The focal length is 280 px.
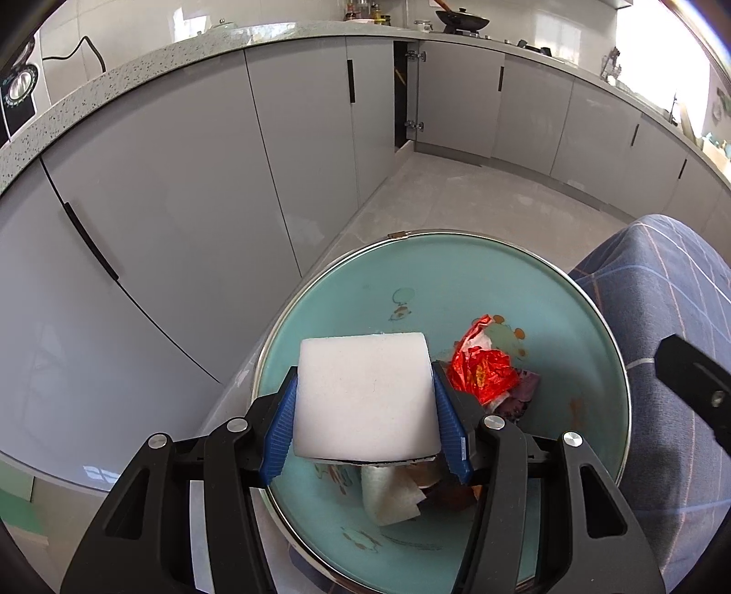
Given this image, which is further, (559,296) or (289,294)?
(289,294)

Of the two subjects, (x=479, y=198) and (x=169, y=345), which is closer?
(x=169, y=345)

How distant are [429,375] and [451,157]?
1719mm

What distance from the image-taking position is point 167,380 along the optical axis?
459 mm

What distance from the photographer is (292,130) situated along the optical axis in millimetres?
559

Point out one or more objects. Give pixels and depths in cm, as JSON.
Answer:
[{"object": "round teal bin", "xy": [457, 283], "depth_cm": 21.7}, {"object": "white foam block", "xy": [363, 393], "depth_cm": 10.4}]

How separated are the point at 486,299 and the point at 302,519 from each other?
20.4 centimetres

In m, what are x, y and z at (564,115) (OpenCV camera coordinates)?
(1.063, -0.968, 0.946)

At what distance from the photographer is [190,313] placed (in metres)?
0.486

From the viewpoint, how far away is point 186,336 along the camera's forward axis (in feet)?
1.607

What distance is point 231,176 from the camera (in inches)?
18.30

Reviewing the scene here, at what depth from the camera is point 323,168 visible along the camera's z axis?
29.44 inches

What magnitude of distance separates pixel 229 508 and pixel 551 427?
8.91 inches

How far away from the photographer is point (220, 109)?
1.194ft

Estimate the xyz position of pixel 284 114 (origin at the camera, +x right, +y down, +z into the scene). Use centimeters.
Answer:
(-17.1, -41.4, 51.2)

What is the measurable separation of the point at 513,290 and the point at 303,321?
0.155 m

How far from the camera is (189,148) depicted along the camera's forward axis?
1.153ft

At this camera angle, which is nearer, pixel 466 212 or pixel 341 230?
pixel 341 230
